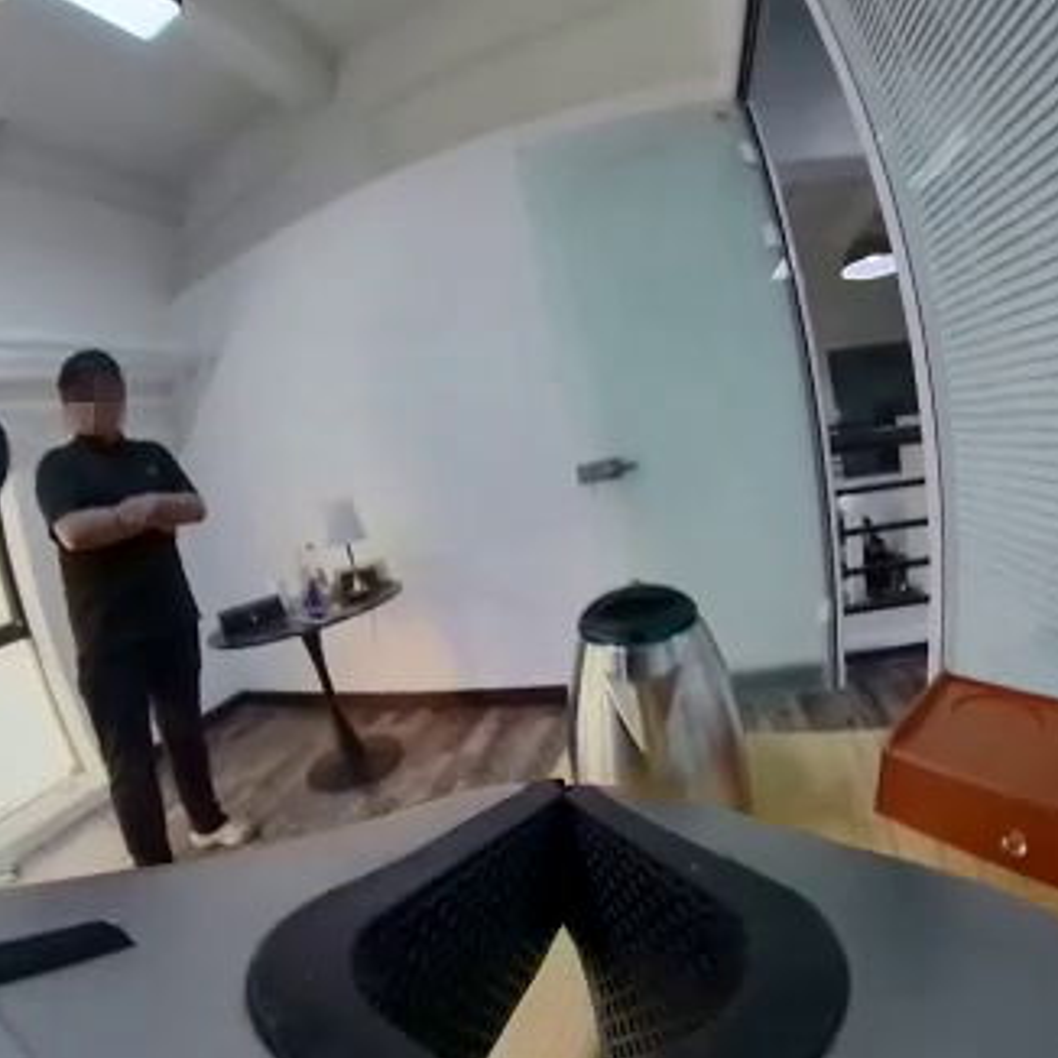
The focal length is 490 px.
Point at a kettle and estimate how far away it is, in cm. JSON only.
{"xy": [644, 699], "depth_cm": 33.3}
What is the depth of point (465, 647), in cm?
218.1
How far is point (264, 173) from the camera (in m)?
2.047
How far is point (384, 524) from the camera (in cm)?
214.6
